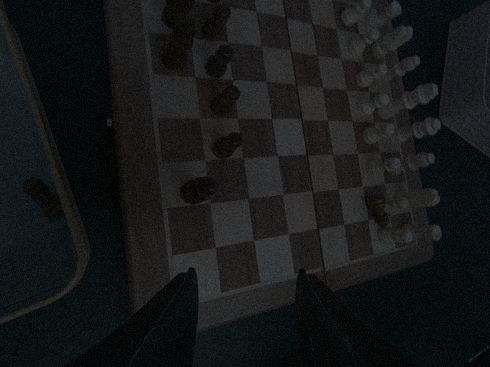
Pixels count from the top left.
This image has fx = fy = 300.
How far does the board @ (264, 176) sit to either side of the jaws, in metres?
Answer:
Right by 0.011 m
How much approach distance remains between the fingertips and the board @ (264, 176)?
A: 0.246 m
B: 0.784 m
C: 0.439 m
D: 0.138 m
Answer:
D
